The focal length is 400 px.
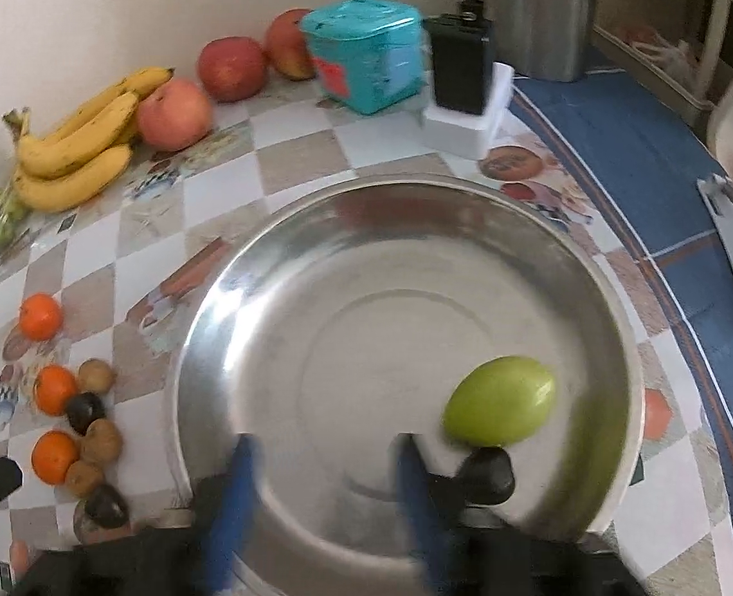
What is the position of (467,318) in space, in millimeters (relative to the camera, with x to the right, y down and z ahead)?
(54, 10, 209)

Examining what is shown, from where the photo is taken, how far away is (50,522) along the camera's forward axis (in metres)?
0.17

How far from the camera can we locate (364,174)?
0.27 m

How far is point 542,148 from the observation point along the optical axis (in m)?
0.27

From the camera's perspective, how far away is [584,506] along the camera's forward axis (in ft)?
0.44

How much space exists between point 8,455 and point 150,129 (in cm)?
30.5

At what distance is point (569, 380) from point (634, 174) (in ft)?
0.62

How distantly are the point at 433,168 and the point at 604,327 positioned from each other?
158mm

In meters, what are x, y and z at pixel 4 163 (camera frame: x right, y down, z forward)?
(-0.476, -0.207, 0.343)

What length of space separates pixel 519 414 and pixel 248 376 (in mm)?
140

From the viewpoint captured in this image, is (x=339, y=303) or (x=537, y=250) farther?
(x=339, y=303)

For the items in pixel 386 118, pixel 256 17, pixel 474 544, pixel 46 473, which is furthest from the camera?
pixel 256 17

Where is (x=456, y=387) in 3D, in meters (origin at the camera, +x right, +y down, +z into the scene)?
(0.046, 0.044, 0.192)

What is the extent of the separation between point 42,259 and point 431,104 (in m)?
0.37

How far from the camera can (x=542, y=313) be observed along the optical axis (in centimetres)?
20.0

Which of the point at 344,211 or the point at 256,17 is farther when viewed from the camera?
the point at 256,17

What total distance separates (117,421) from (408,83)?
1.102 ft

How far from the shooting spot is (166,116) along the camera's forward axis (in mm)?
287

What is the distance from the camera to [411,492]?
0.09m

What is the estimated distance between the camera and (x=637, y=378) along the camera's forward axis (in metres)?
0.15

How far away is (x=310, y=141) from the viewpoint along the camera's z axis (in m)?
0.30

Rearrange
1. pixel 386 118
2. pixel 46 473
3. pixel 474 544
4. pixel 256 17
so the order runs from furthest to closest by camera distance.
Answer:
pixel 256 17, pixel 386 118, pixel 46 473, pixel 474 544

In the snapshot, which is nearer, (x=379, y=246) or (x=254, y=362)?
(x=254, y=362)
